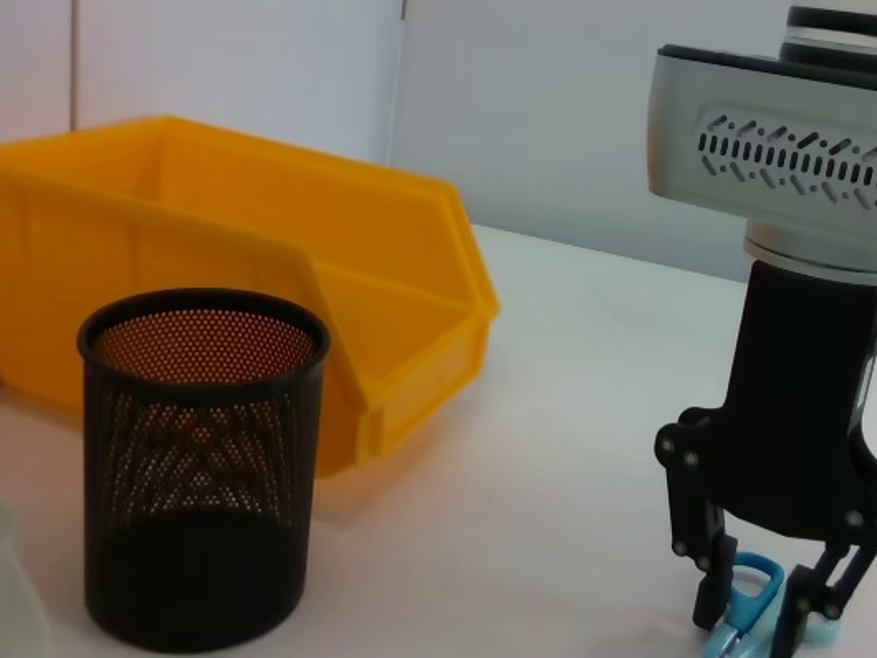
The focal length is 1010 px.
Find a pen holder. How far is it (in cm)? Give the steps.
Pixel: (174, 475)
Endpoints: (85, 471), (313, 471)
Apparent span = 313 − 85 = 228 px
Physical span ≈ 7.4 cm
Distance from the camera = focal length × physical span / apparent span = 1010 × 7.4 / 228 = 32.8 cm
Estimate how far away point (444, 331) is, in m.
0.526
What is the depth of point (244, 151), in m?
0.549
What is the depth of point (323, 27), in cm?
73.9
